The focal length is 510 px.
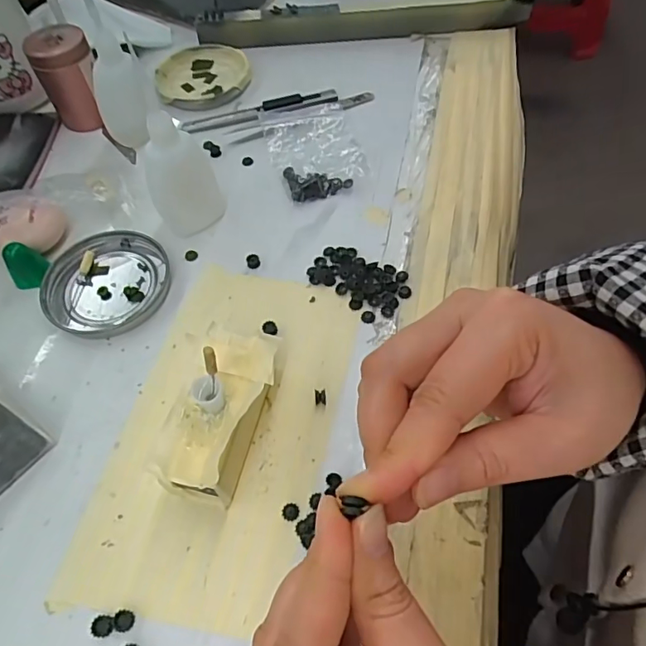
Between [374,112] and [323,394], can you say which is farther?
[374,112]

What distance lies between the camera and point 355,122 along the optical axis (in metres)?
0.405

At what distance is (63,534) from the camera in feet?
0.827

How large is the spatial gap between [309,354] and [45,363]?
6.22 inches

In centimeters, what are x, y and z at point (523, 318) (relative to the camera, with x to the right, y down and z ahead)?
(6.7, -0.2, 17.0)

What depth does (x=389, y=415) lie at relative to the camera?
0.172m

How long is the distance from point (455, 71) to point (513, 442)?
0.363 meters

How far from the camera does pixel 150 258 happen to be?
341 mm

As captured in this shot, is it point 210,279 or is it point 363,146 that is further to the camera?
point 363,146

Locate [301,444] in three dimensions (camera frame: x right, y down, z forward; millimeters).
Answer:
(-12, 64, 271)

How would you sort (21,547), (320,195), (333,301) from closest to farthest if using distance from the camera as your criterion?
1. (21,547)
2. (333,301)
3. (320,195)

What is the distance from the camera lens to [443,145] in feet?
1.248

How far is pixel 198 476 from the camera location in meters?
0.232

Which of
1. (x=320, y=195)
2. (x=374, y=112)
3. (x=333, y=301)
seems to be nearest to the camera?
(x=333, y=301)

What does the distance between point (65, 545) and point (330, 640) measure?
17.2cm

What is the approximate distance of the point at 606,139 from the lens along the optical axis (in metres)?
1.564

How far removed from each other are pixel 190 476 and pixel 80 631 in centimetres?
8.4

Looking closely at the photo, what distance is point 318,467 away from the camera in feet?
0.867

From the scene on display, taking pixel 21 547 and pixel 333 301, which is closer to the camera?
pixel 21 547

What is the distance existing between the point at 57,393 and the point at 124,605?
12.3cm

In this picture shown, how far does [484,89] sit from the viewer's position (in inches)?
16.11

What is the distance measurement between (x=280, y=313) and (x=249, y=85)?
0.248 m

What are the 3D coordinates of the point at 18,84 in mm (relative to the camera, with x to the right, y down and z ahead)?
(-247, -193, 415)
